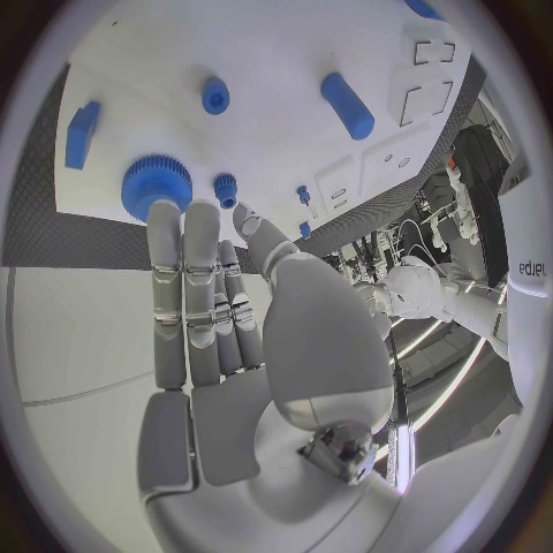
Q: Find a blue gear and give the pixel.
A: 154,183
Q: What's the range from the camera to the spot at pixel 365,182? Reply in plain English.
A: I'd say 20.4 cm.
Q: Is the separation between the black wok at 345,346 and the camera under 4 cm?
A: I'd need a view that shows the black wok, and this one doesn't.
